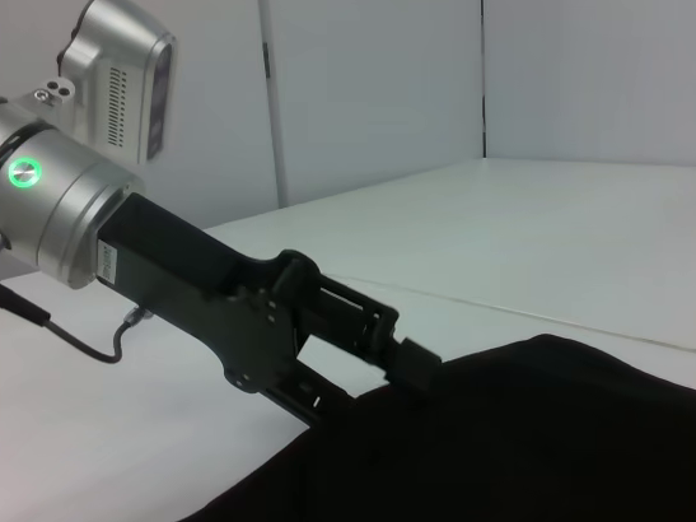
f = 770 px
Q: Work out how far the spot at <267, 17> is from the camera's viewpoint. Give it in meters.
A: Somewhere near 0.962 m.
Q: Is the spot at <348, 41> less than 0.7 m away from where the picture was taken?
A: no
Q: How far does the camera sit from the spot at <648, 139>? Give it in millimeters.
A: Its depth is about 1050 mm.
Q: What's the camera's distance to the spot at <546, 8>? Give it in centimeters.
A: The spot at <546, 8> sits about 110.0 cm away.
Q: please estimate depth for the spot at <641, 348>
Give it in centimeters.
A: That's 47.9 cm.
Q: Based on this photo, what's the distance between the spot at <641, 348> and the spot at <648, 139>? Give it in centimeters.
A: I get 65.1 cm.
